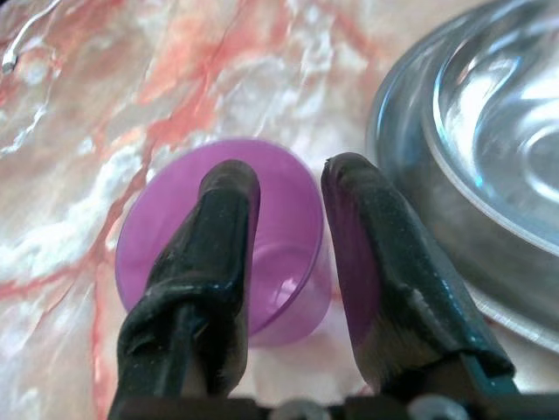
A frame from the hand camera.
Measure the straight-line distance from point (527, 202) to point (344, 169). In inches, please. Round it. Just the number.
5
Give the 3D distance separating point (512, 294) and point (509, 143). In inches, please. Round it. Just the number.
3
Which is more close to camera, point (509, 143) or point (474, 310)?
point (474, 310)
Tell me how much more distant point (51, 188) is than point (328, 132). In inches, please. Round it. Just the number.
2
Find the depth of point (512, 294). In inches, please. Round it. Just the number.
5
Depth to point (527, 202), please. In inches, please. Round it. Just the number.
7
For this image, determine the depth of point (344, 169). In inches, please. Round it. Just the number.
4
